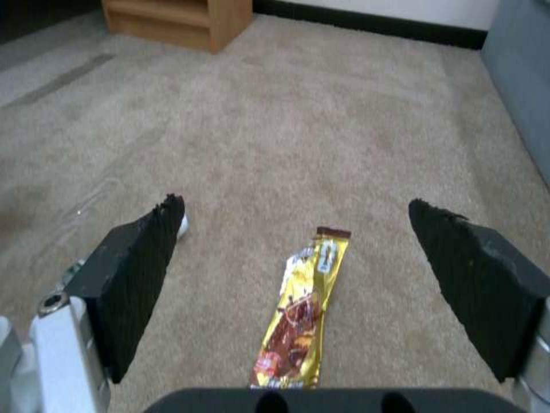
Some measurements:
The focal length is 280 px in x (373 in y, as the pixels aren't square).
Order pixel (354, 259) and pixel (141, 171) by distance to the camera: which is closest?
pixel (354, 259)
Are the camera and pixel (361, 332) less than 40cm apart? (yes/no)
yes
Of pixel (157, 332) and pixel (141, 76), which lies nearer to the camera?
pixel (157, 332)
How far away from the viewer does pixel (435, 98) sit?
74cm
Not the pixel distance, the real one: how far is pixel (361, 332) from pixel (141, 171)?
42cm
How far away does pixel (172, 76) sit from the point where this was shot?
76cm
